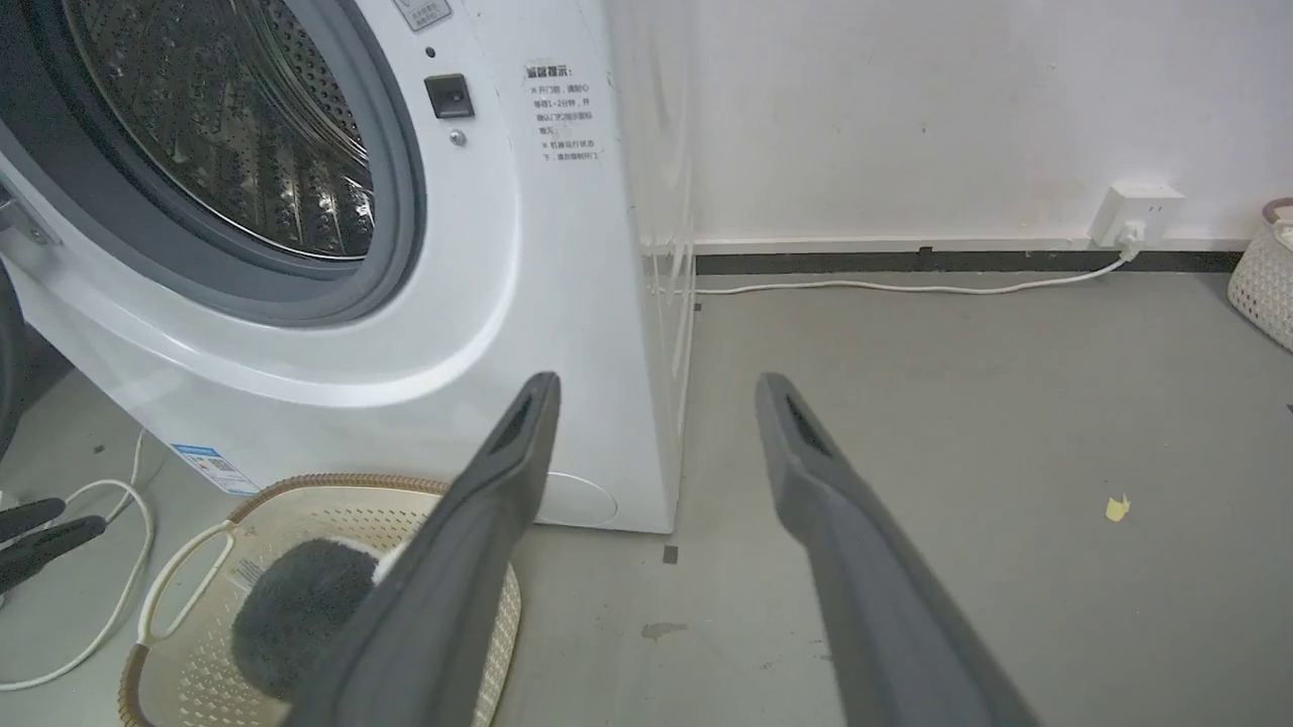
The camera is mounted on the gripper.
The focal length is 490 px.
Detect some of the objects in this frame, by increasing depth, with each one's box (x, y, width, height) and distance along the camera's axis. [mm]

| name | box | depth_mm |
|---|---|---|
| beige laundry basket | [119, 475, 402, 252] | 415 |
| dark gray fluffy cloth | [231, 539, 147, 163] | 423 |
| white washing machine | [0, 0, 694, 532] | 490 |
| white power cord | [696, 222, 450, 74] | 734 |

